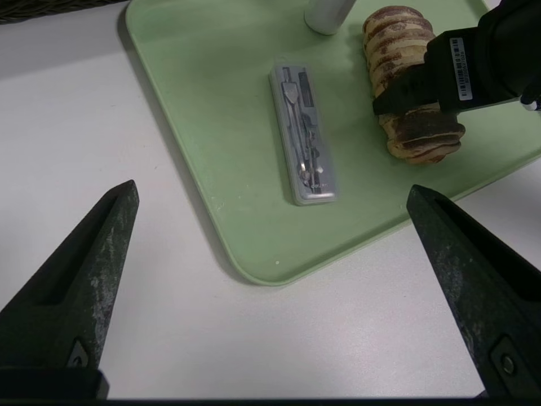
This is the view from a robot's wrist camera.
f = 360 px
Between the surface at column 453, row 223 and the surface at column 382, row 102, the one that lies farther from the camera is the surface at column 382, row 102.
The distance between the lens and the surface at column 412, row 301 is 29.7 cm.
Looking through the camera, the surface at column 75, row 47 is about 27.7 cm away.
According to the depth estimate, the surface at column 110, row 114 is 27.0 cm from the camera.
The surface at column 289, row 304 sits 26.8 cm from the camera.
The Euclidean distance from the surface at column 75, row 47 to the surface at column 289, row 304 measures 26.0 cm.
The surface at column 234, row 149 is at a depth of 28.8 cm.
